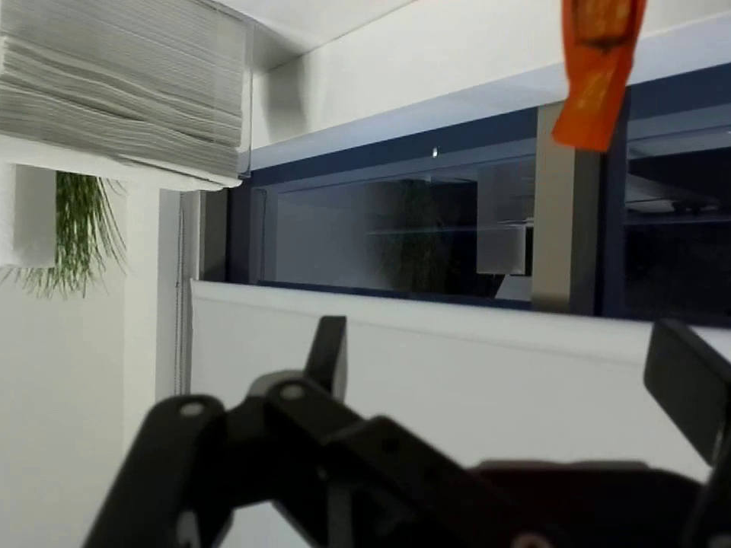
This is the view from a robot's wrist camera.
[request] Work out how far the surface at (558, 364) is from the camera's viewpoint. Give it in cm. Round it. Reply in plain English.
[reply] Its depth is about 54 centimetres.
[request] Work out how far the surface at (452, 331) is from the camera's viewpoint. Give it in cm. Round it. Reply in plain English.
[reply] Its depth is about 64 centimetres.
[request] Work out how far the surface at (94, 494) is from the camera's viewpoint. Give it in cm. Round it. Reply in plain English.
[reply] Its depth is about 129 centimetres.
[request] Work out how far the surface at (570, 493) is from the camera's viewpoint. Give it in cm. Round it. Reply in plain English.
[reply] Its depth is about 9 centimetres.
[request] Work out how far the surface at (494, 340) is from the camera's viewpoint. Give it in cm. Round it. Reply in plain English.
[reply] Its depth is about 60 centimetres.
